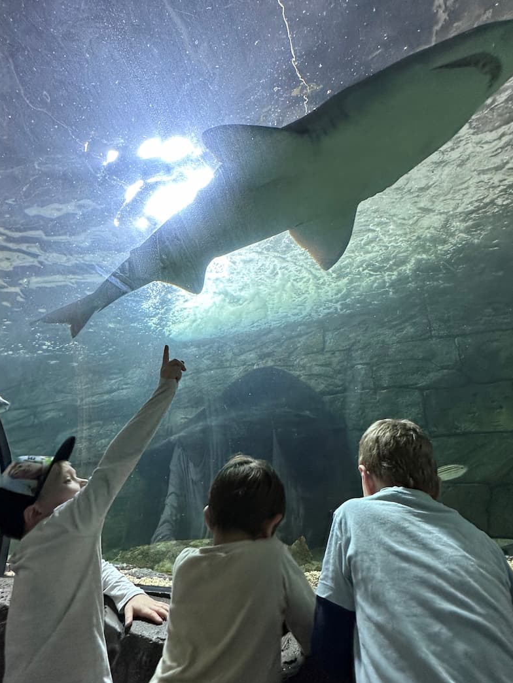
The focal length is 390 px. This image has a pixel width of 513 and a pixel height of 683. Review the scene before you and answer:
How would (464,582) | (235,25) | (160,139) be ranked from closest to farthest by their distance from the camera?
(464,582) → (235,25) → (160,139)

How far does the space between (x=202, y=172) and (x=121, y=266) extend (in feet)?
4.46

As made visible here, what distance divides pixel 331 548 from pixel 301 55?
408 cm

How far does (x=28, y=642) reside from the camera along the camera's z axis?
1.34m

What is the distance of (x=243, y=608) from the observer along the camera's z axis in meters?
1.12

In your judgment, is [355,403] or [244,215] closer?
[244,215]

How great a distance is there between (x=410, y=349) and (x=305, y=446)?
4355 millimetres

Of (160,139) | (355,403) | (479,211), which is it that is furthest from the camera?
(355,403)

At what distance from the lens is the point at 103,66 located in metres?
3.71

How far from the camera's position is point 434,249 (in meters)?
9.76

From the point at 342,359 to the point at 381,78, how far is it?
891 centimetres

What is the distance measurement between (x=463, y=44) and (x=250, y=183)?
1.83 meters

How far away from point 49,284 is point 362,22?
8.20 metres

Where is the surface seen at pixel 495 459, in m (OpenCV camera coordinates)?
(5.37, 2.67, 8.44)

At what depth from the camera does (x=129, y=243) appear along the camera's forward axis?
6.57 meters

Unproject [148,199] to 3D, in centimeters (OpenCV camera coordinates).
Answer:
(-139, -183, 518)

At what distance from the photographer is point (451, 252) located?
9982 mm

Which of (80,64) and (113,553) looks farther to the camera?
(113,553)

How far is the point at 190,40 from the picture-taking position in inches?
135

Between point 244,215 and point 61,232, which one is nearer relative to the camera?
point 244,215

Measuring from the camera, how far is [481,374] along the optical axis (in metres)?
10.2

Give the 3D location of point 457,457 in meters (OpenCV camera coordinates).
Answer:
(4.91, 2.84, 9.18)

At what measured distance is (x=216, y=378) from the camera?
1227 centimetres
